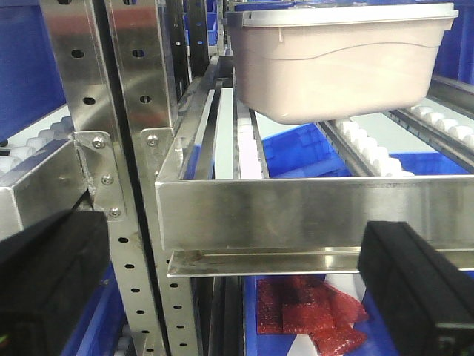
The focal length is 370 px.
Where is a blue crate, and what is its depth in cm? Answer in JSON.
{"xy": [32, 93], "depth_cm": 49.1}
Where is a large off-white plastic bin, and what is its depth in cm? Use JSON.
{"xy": [309, 64], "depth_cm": 46.3}
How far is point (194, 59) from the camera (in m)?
0.937
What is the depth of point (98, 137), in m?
0.398
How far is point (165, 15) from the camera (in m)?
0.352
